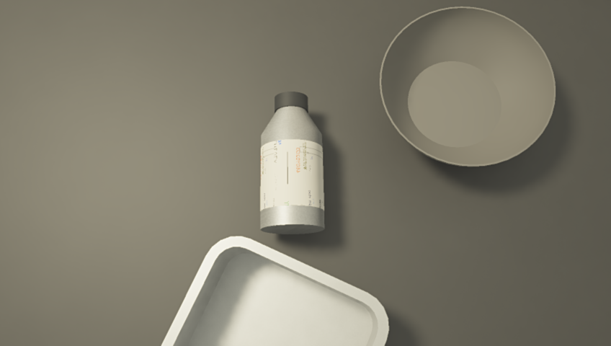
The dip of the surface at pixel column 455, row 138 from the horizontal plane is 0°.
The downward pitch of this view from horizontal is 75°.
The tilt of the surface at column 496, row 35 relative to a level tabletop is 59°.
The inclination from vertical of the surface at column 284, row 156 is 81°.
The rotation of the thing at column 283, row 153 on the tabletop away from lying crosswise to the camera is 89°.
